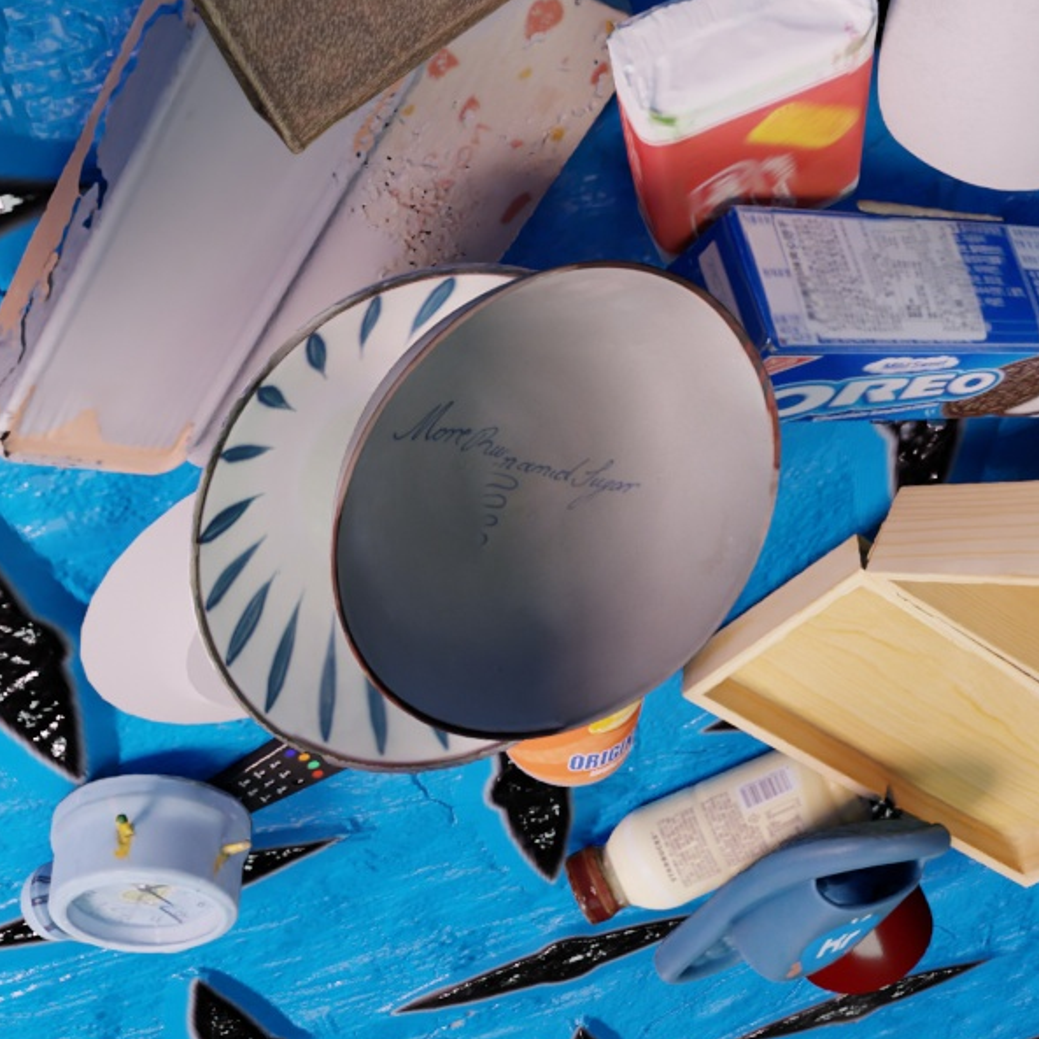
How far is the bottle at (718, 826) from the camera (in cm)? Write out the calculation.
Endpoints: (573, 898), (829, 777)
Real size ~ 15.1 cm
Size in pixels = sqrt((829 - 573)**2 + (898 - 777)**2) = 283 px
Focal length ~ 1610 px
Depth = focal length * real size / size in pixels = 1610 * 15.1 / 283 = 85.9 cm
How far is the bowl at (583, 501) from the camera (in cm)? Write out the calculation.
Endpoints: (556, 267), (556, 734)
Real size ~ 14.3 cm
Size in pixels = 734 - 267 = 467 px
Depth = focal length * real size / size in pixels = 1610 * 14.3 / 467 = 49.3 cm
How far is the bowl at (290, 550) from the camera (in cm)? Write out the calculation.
Endpoints: (414, 271), (392, 771)
Real size ~ 17.1 cm
Size in pixels = sqrt((414 - 392)**2 + (771 - 271)**2) = 500 px
Depth = focal length * real size / size in pixels = 1610 * 17.1 / 500 = 55.1 cm
